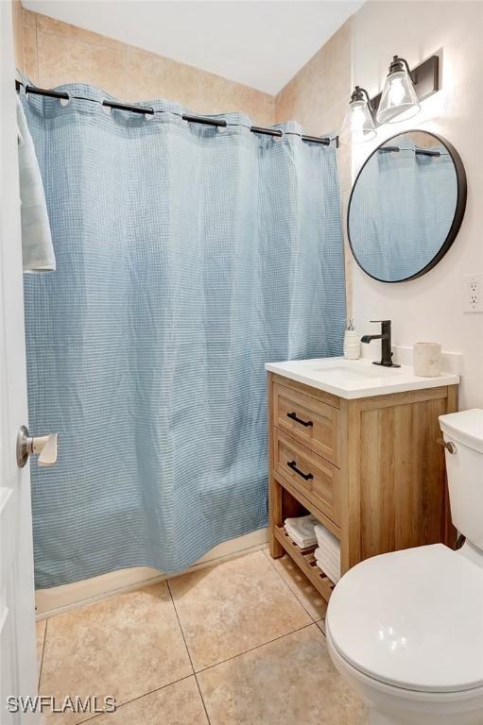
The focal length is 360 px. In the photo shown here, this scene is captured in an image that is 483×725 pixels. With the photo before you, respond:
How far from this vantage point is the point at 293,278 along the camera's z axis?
1.71m

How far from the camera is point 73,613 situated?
1.44 m

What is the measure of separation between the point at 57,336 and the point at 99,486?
618 mm

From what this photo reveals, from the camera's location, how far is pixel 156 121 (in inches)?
55.6

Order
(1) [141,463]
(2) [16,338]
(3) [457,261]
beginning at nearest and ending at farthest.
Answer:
(2) [16,338] → (3) [457,261] → (1) [141,463]

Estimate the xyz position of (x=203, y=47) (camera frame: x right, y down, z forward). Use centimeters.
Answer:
(-19, -155, 179)

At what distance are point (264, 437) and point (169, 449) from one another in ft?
1.70

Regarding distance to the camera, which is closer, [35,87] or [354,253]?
[35,87]

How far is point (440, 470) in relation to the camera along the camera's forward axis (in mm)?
1265

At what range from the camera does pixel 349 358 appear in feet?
5.58

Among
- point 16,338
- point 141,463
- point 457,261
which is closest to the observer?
point 16,338

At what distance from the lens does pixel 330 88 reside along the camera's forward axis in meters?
1.78

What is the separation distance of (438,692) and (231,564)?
1136mm

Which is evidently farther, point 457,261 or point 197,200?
point 197,200

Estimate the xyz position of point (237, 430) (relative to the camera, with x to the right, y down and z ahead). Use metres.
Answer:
(-0.02, 0.33, 1.74)

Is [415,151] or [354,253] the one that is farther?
[354,253]

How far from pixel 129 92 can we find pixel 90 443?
1.70 meters

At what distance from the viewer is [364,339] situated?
4.70 ft

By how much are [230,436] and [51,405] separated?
2.53ft

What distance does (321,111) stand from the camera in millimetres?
1850

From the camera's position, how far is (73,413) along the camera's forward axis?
1.39 meters

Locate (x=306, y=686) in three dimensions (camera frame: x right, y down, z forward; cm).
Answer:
(20, 101, 113)

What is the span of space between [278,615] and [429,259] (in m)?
1.47
